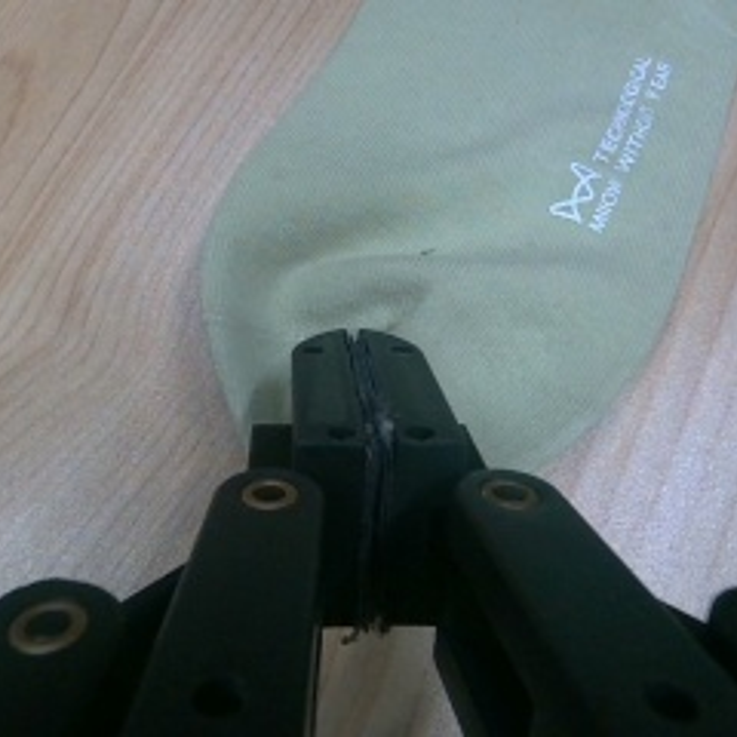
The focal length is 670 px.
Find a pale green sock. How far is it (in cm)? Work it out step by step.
Position in the image: (462, 204)
Edge pixels: (242, 173), (688, 242)
Apparent size = sqrt((688 - 242)**2 + (242 - 173)**2) = 451 px
True size ~ 8.4 cm
Distance = focal length * true size / apparent size = 670 * 8.4 / 451 = 12.5 cm
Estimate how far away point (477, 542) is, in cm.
6.5
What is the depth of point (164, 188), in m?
0.131
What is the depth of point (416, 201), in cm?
11.8
